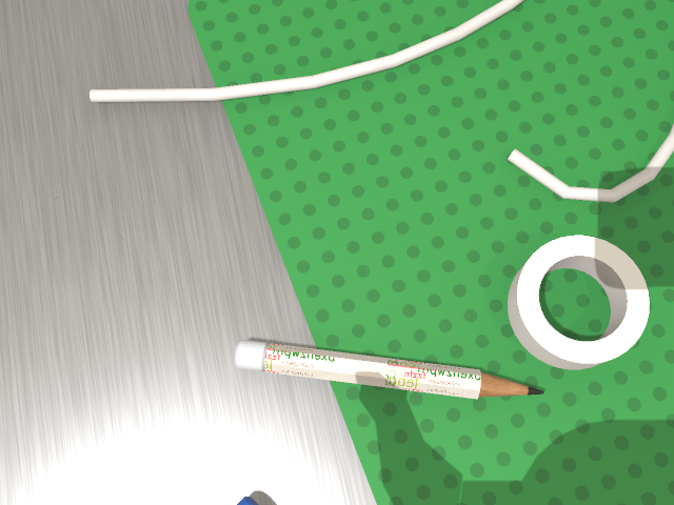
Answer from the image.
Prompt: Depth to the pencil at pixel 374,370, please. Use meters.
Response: 0.273 meters

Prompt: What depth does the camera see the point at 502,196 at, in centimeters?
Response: 30.0 centimeters

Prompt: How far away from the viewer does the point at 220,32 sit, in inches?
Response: 12.8 inches

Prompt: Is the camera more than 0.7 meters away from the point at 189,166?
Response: No

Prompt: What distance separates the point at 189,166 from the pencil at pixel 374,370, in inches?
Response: 4.6 inches

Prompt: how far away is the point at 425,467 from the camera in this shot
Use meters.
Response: 0.273 meters

